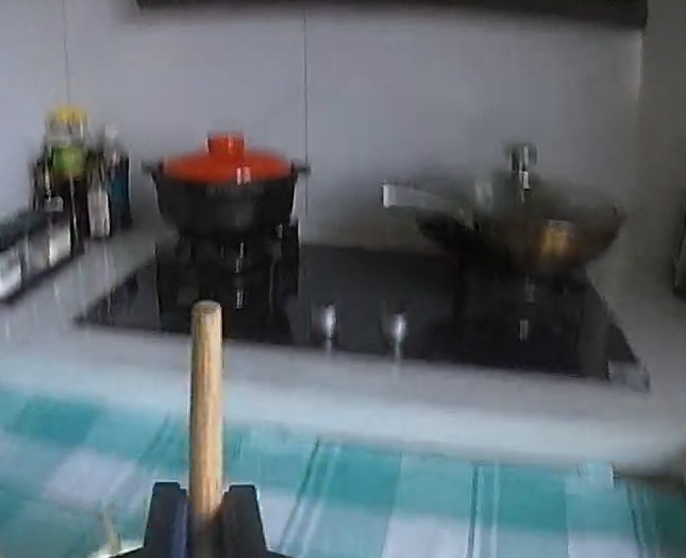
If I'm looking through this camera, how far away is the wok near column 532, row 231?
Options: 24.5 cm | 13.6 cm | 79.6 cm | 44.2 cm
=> 79.6 cm
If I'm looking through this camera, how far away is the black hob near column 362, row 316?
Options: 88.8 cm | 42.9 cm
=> 88.8 cm
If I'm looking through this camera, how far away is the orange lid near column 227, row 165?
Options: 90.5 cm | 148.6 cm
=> 90.5 cm
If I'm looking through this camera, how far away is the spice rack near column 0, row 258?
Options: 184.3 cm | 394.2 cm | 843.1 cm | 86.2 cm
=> 86.2 cm
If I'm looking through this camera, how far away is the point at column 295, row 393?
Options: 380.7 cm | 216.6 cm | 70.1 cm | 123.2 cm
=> 70.1 cm
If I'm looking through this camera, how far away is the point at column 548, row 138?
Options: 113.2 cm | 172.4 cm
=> 113.2 cm
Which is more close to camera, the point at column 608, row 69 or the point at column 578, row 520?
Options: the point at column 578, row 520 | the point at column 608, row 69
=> the point at column 578, row 520
